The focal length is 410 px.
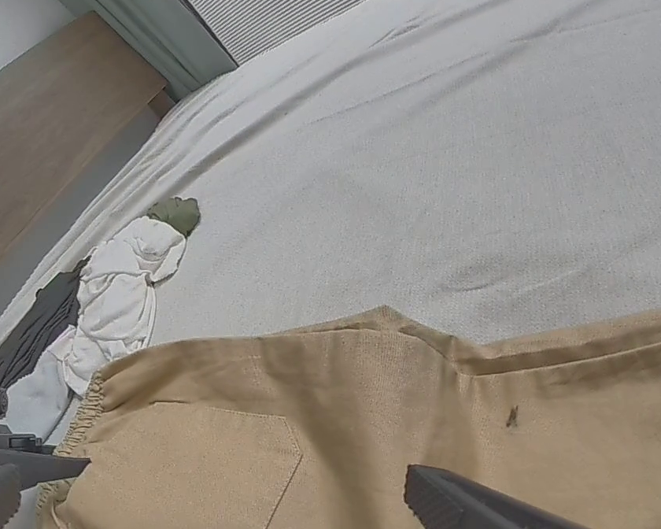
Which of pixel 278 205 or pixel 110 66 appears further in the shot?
pixel 110 66

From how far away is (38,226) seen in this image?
35.68 inches

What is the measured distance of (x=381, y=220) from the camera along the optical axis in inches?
13.25

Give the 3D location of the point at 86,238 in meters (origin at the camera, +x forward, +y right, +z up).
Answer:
(0.767, -0.515, 0.058)

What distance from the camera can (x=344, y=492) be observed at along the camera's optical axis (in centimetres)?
17.3

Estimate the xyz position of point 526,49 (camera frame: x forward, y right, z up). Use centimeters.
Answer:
(39.2, 21.1, 21.4)

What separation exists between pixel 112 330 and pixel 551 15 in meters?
0.610

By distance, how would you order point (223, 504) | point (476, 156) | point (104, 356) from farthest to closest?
point (104, 356)
point (476, 156)
point (223, 504)

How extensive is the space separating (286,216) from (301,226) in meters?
0.035

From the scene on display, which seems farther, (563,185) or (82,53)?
(82,53)

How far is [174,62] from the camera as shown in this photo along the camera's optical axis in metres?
1.245

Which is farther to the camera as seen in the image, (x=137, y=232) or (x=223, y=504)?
(x=137, y=232)

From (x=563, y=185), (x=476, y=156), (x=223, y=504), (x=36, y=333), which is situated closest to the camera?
(x=223, y=504)

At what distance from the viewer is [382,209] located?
13.55 inches

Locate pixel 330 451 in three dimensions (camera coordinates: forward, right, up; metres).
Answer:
(0.187, 0.003, -0.088)

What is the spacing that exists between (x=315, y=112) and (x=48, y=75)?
96.8 centimetres

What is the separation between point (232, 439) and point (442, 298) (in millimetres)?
151

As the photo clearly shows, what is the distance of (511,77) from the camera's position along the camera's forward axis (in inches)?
14.68

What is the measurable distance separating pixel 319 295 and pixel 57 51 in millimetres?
1267

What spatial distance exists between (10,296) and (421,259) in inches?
39.48

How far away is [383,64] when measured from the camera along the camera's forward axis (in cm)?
55.5

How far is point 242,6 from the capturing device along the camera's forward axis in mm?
1163

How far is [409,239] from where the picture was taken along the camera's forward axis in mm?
305
